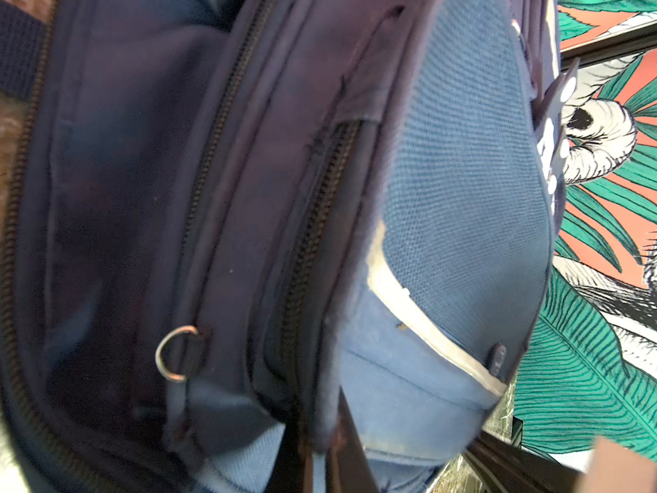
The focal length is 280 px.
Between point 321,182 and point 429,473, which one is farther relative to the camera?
point 429,473

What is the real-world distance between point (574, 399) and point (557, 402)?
1.21 inches

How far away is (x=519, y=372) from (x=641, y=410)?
7.17 inches

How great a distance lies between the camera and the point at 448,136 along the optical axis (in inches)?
3.34

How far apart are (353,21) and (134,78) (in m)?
0.062

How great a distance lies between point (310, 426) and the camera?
7.2 cm

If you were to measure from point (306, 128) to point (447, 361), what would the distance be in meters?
0.125

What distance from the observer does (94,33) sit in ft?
0.237

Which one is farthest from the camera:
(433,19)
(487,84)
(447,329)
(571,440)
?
(571,440)

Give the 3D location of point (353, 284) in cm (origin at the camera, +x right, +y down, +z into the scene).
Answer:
(0.6, 0.8, 6.7)

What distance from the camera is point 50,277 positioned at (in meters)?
0.077

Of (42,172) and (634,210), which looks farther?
(634,210)

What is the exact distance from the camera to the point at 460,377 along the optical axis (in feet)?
0.509

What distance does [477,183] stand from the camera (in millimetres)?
108

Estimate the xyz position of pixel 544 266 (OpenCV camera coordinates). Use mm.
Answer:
(146, 13, 196)

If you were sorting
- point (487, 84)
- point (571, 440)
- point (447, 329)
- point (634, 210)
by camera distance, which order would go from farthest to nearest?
point (571, 440), point (634, 210), point (447, 329), point (487, 84)

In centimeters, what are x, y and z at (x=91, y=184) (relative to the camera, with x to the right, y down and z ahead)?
(-6.8, -1.7, 7.8)

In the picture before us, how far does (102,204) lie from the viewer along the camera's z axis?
3.15 inches

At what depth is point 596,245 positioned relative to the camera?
56.8 cm

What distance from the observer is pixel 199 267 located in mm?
74

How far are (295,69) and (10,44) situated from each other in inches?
3.59

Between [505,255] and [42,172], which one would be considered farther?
[505,255]

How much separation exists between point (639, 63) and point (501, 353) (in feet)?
2.239
